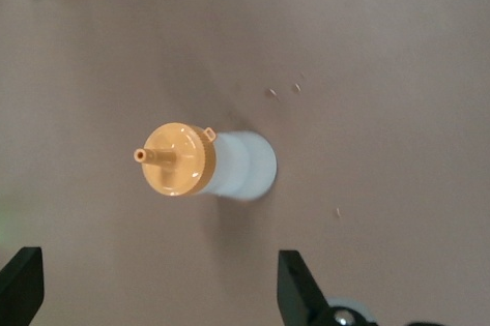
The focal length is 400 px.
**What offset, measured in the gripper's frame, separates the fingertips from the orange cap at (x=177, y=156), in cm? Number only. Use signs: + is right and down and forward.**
[0.3, -1.3, 12.7]

